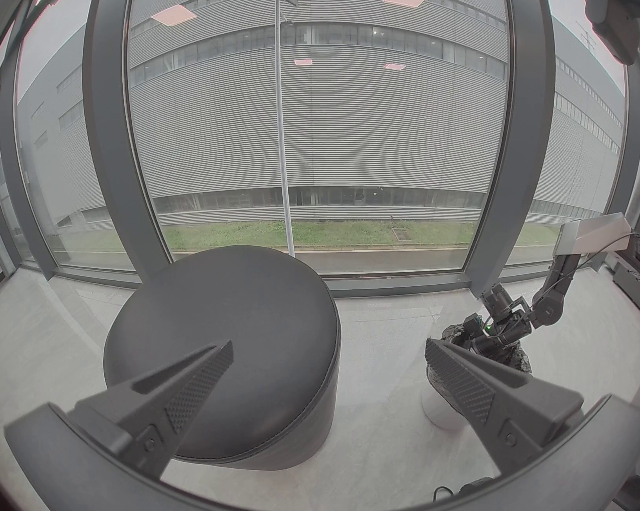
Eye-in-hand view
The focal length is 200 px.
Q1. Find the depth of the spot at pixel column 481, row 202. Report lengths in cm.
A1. The depth is 67.3 centimetres.

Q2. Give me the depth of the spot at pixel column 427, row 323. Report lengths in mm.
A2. I'd estimate 695 millimetres.

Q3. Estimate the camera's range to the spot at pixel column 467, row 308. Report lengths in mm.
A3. That's 728 millimetres.

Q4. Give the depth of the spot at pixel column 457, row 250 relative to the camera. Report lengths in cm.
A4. Around 80.3 centimetres.

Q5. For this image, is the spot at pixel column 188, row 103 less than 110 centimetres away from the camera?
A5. Yes

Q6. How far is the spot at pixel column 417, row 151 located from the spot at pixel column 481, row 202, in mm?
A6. Best guess: 378 millimetres.

